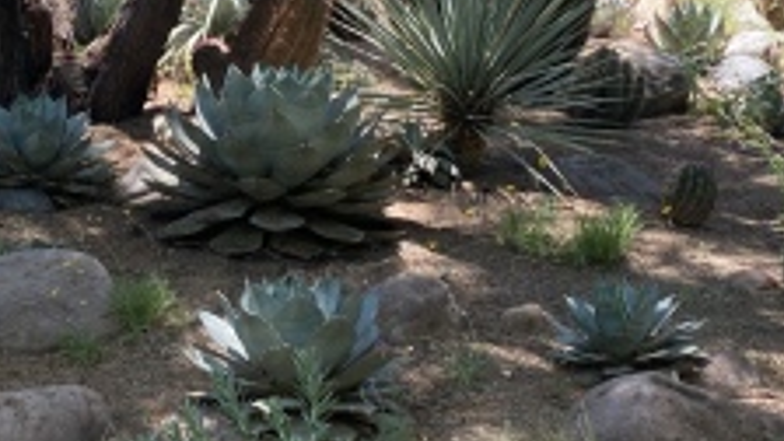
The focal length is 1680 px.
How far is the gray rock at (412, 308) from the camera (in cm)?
532.4
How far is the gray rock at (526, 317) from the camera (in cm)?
541.0
